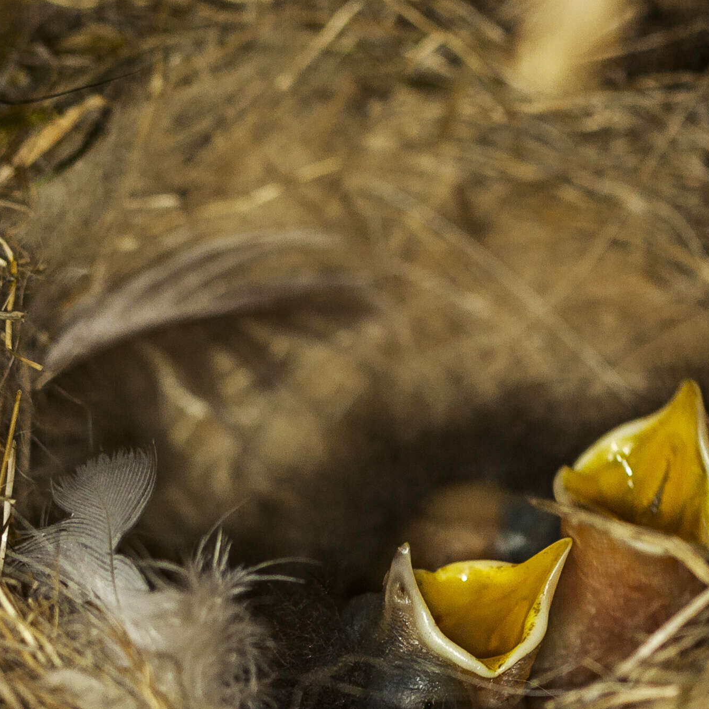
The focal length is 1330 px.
Q1. Depth of the baby bird @ 630,537 from the viewer in inches? Just the number.
A1. 3.3

Q2. What's the front-to-back distance from the white down feather @ 143,604 to the grey feather @ 189,292, relative to the camera in inches? Just the number.
A2. 1.2

Q3. Would the nest cup @ 418,303 be farther from the viewpoint than the point at 18,131? (yes/no)
A3. yes

Q4. Along the viewing direction, how far away is the point at 303,209 in inches? Just the number.
A4. 4.6

Q5. Tell me the distance from the viewpoint to the point at 682,112. Give it in inches. Just the number.
A5. 4.2

Q6. What's the depth to the point at 229,259 in inches? Just the number.
A6. 4.5

Q7. If you stretched a string from the nest cup @ 418,303 straight to the baby bird @ 630,537, how long would it be in inches? Just the number.
A7. 1.8

